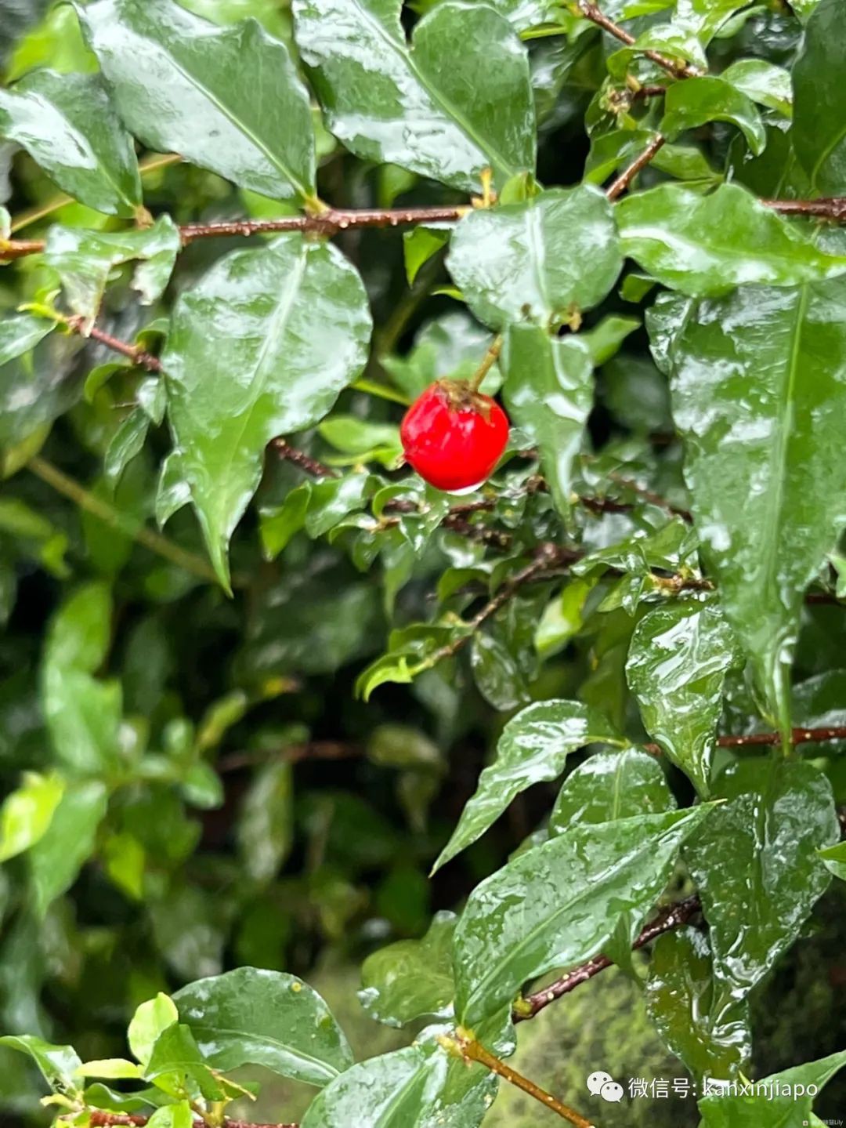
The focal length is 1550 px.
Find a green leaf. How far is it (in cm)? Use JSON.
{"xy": [257, 367], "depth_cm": 19.4}
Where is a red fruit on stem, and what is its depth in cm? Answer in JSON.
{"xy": [454, 436], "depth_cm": 22.0}
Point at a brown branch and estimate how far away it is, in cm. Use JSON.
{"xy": [601, 961], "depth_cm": 23.9}
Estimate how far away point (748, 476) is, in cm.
18.6
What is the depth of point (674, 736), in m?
0.210
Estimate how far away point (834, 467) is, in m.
0.185
